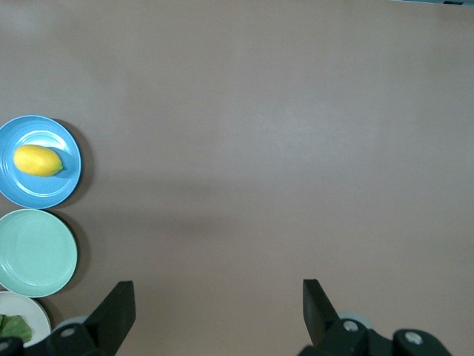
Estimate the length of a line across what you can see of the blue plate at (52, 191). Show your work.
Physical span ~ 19.7 cm
Edges: (41, 116), (41, 208)
Span in the image = 208 - 116 = 92 px
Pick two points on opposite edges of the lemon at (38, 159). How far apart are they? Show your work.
Physical span ~ 6.1 cm
Edges: (38, 145), (38, 176)
Span in the image = 176 - 145 = 31 px
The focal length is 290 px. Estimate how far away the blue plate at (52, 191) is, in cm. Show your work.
Depth = focal length * physical span / span in the image = 290 * 19.7 / 92 = 62.1 cm
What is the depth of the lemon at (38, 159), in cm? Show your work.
Depth = focal length * physical span / span in the image = 290 * 6.1 / 31 = 57.1 cm
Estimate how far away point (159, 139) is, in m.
0.609
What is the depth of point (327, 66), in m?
0.583
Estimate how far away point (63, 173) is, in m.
0.613
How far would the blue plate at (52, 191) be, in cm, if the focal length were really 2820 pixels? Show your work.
Depth = focal length * physical span / span in the image = 2820 * 19.7 / 92 = 603.8 cm
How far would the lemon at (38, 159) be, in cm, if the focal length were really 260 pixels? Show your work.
Depth = focal length * physical span / span in the image = 260 * 6.1 / 31 = 51.2 cm
